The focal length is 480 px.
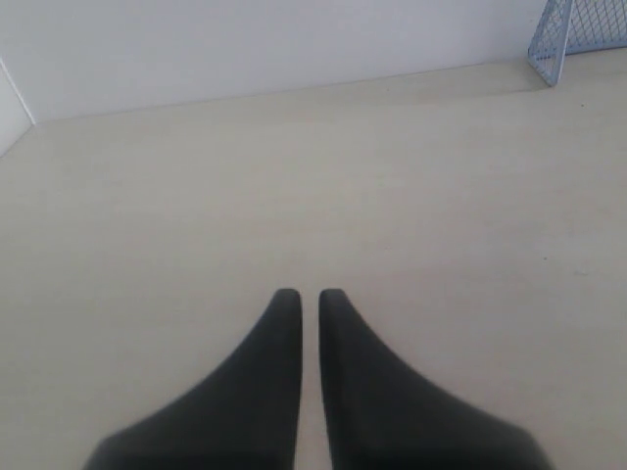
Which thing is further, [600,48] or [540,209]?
[600,48]

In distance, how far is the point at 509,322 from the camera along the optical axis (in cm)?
30.3

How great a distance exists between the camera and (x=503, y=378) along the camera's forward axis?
273mm

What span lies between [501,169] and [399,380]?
39.0 centimetres

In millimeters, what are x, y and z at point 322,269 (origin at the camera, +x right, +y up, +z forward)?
(8, -43, 363)

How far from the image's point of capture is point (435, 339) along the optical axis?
300 mm

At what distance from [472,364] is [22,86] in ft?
2.165

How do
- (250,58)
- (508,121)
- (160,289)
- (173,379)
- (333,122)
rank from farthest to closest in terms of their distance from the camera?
(250,58) > (333,122) > (508,121) > (160,289) > (173,379)

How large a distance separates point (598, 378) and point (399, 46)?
1.529 ft

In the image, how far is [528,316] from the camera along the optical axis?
0.304 m

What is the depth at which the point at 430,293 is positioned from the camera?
33.0cm

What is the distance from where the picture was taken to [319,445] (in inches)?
10.18

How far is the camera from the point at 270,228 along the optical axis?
41.3 centimetres

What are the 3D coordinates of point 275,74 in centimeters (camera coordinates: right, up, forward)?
(-4.7, 18.3, 63.8)

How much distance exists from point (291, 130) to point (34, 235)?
0.919ft

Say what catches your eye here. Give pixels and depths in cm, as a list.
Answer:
- goal [578,32]: 58.8 cm

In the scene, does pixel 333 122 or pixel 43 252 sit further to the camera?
pixel 333 122

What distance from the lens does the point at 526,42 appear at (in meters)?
0.616
